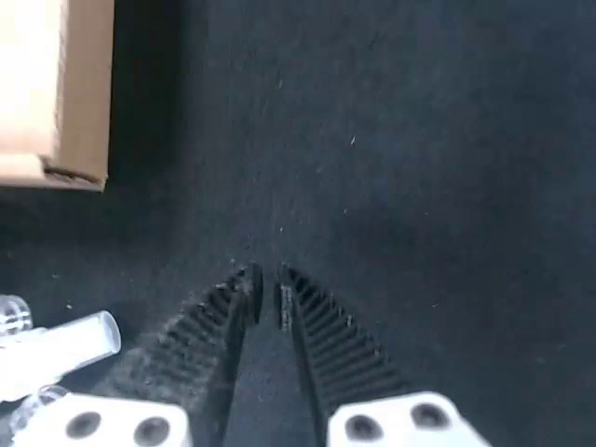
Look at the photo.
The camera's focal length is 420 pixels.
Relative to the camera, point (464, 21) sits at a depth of 19 cm.
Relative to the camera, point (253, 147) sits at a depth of 18 cm.
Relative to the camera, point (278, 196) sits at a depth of 18 cm.
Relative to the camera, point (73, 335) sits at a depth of 16 cm.
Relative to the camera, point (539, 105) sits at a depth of 19 cm.
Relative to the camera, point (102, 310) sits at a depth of 18 cm.
